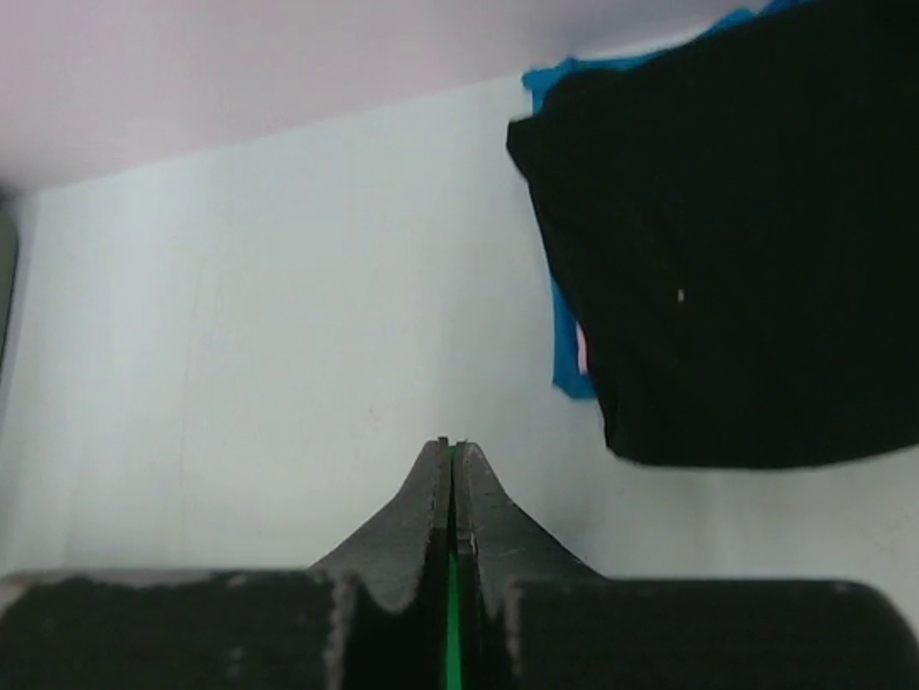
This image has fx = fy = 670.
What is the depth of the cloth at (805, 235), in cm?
29.3
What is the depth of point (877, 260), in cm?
27.4
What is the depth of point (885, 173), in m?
0.27
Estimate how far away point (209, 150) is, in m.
0.56
